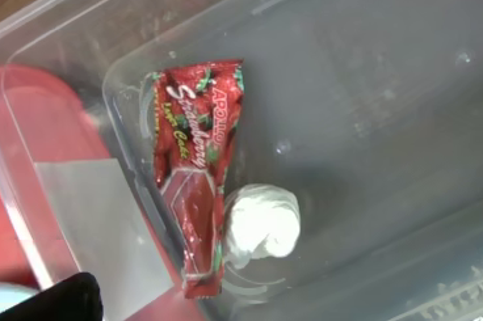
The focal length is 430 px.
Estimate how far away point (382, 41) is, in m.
0.262
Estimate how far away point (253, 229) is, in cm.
22.7
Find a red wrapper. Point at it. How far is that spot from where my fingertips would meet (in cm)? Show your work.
Where the fingertips would meet: pixel (303, 294), depth ≈ 9.5 cm
Red wrapper: pixel (198, 89), depth ≈ 25.8 cm
Ahead = object depth − fingertip depth = 25.8 − 9.5 = 16.3 cm
Right of the fingertips ≈ -6.4 cm
Down from the fingertips ≈ -6.4 cm
Total distance = √(ahead² + right² + down²) = √(16.3² + (-6.4)² + (-6.4)²) = 18.6 cm
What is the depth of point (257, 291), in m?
0.264
